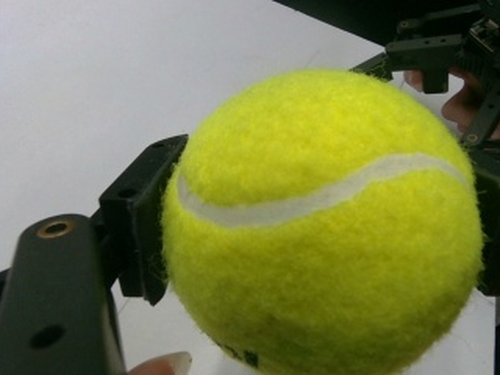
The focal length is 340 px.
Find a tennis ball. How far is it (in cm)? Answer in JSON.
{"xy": [321, 227], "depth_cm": 5.6}
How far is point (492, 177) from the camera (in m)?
0.082
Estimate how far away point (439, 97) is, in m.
0.348
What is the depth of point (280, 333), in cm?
6.1
